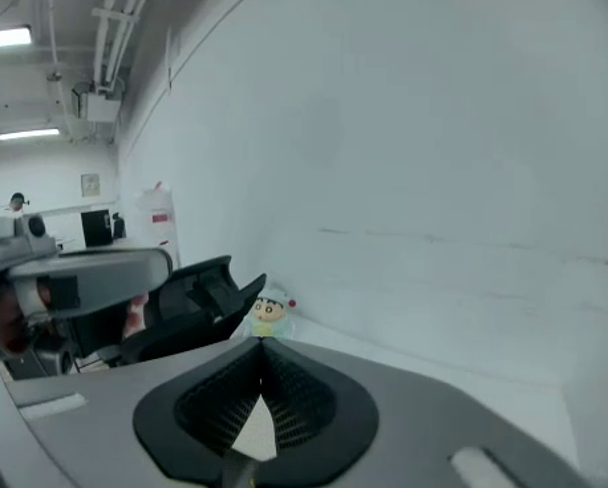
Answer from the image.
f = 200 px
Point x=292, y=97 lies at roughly 22.2 inches from the camera.
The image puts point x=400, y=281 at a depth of 19.3 inches.
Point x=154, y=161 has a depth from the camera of 57.6 inches.
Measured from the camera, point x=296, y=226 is 25.6 inches away.
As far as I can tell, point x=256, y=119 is 26.2 inches from the camera.
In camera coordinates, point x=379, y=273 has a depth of 20.5 inches.
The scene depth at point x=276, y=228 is 27.6 inches.
